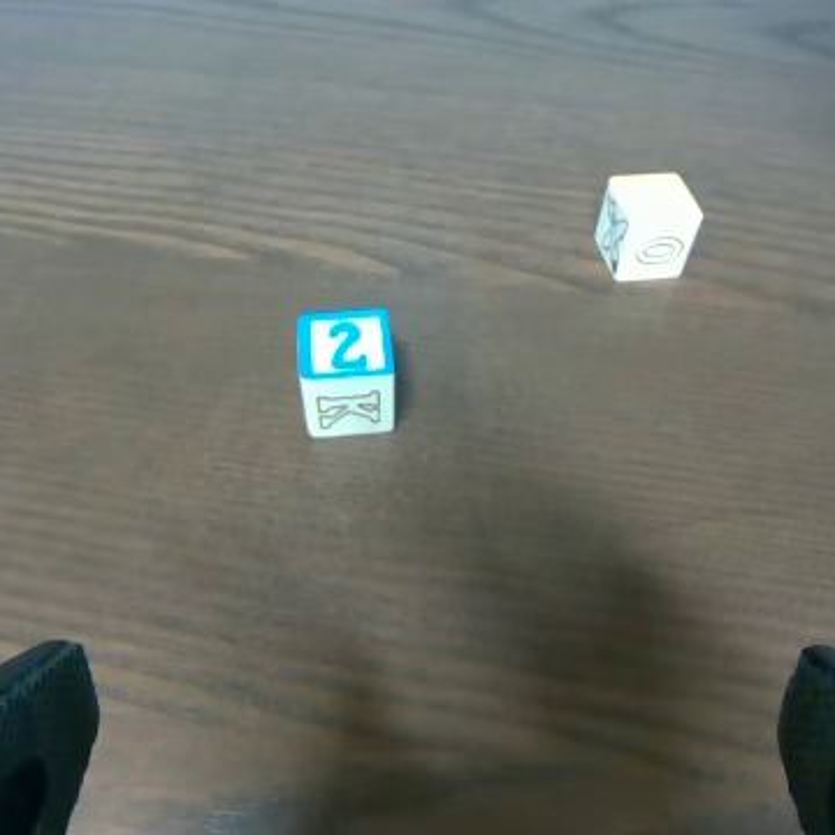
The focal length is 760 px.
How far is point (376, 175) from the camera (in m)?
0.348
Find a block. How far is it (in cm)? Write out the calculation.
Location: (650, 219)
Opposite edges: (649, 175), (649, 279)
Size in pixels = 279 - 175 = 104 px
True size ~ 4.1 cm
Depth = focal length * true size / size in pixels = 760 * 4.1 / 104 = 30.0 cm
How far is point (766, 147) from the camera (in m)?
0.375
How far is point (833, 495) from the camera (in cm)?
25.0
